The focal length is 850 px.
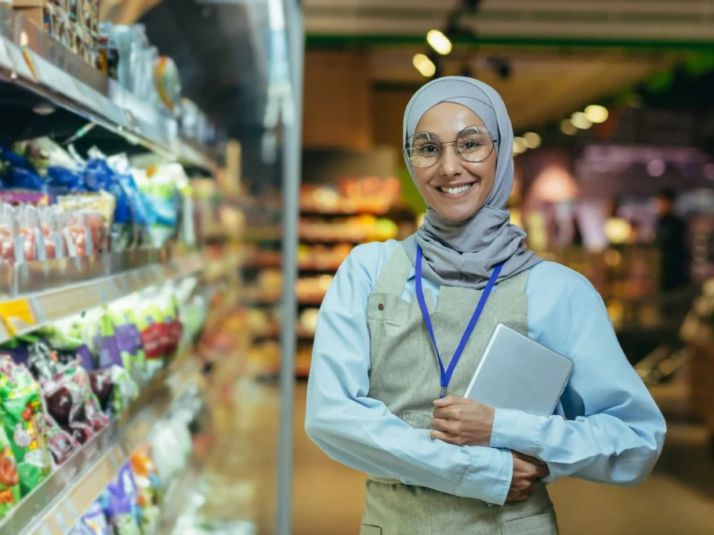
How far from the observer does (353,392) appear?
1.37 m

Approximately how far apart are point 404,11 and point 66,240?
24.6ft

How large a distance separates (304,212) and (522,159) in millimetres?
7565

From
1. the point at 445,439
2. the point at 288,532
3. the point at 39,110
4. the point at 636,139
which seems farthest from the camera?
the point at 636,139

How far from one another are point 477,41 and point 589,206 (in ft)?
23.6

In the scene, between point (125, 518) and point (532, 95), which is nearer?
point (125, 518)

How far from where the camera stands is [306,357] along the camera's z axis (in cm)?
950

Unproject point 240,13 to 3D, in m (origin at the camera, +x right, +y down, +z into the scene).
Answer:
(-0.53, -1.15, 3.84)

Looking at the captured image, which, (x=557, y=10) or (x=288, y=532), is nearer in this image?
(x=288, y=532)

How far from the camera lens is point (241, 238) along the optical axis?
525 cm

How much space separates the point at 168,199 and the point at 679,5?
276 inches

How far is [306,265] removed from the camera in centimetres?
965

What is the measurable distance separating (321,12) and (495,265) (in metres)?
7.52

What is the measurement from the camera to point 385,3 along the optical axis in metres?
8.46

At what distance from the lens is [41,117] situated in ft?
5.55

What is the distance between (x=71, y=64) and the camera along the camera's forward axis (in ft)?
4.97

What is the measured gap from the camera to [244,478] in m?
4.10

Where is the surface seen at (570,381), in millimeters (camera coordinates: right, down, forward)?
(374, 201, 1483)

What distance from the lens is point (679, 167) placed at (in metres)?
15.0

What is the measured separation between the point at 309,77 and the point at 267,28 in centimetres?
598

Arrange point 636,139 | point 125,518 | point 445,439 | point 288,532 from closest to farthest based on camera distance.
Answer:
1. point 445,439
2. point 125,518
3. point 288,532
4. point 636,139

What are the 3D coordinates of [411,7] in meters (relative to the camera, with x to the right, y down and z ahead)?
(0.56, -2.64, 8.60)

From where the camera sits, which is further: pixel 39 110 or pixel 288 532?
pixel 288 532
